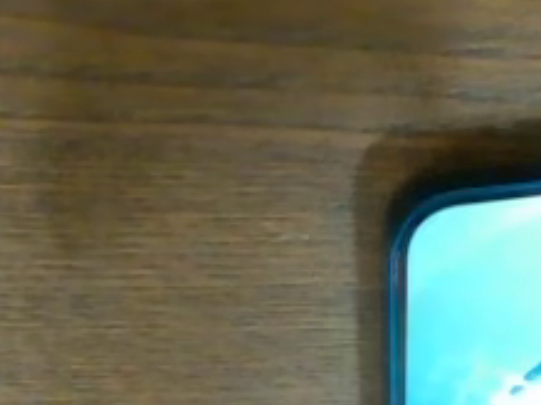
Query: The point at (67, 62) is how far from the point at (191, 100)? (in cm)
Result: 1.7cm
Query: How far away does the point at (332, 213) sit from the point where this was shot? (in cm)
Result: 12.0cm
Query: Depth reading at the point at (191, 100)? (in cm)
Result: 11.0cm
